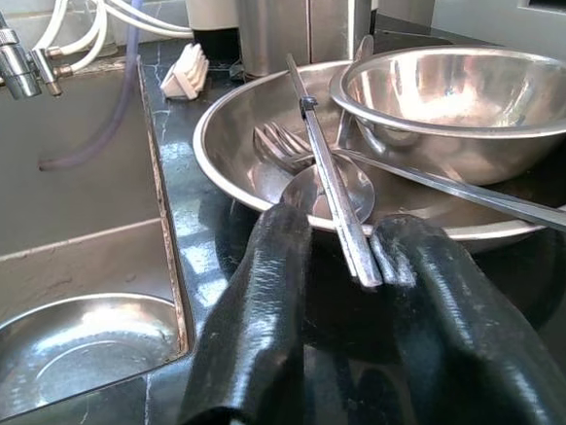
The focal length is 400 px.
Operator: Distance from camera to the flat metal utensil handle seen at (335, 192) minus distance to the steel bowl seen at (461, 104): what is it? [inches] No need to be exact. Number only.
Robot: -3
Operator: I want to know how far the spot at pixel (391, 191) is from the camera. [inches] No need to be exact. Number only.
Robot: 7
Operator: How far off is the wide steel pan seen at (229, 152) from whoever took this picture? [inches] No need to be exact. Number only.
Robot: 8
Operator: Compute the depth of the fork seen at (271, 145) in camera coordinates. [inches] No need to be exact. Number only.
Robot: 9
